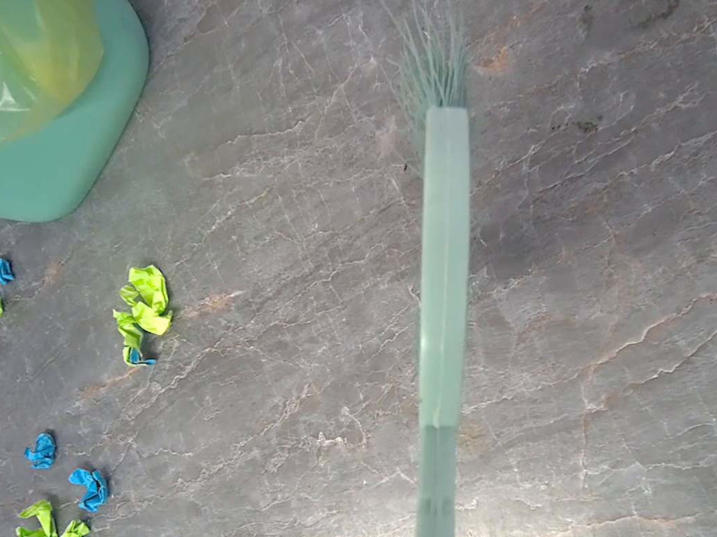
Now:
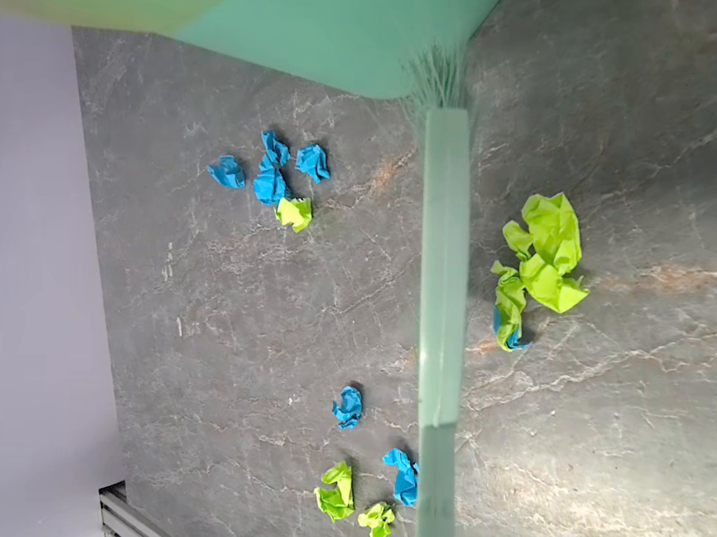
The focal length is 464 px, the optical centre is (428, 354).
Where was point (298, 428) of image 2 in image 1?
[6, 489]
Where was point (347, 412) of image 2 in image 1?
[39, 451]
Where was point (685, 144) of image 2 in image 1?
[203, 231]
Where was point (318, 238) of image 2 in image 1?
[9, 325]
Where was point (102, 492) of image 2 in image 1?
out of view
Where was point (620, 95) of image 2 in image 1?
[171, 210]
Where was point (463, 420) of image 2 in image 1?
[125, 429]
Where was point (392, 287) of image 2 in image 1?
[67, 347]
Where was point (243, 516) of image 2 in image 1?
out of view
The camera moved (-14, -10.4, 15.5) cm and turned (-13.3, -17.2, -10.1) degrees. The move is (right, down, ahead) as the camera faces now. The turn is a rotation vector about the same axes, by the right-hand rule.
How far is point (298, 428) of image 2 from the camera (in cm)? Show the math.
Same point in image 1: (6, 489)
Lens distortion: small, but non-square pixels can throw off triangulation
Depth by eye: about 35.4 cm
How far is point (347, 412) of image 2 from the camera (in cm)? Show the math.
Same point in image 1: (39, 451)
Lens distortion: small
Corrected for the turn = (39, 451) rotated by (13.3, 17.2, 10.1) degrees = (234, 288)
Disparity in y = 288 - 412 = -124 px
Pixels from centre = 288 - 354 = -66 px
Depth = (focal length * move down - pixels from centre * move ahead) / disparity = (464 * (-10.4) - (-66) * 15.5) / (-124) = (-4825.6 - (-1023)) / (-124) = -3802.6 / (-124) = 30.7 cm
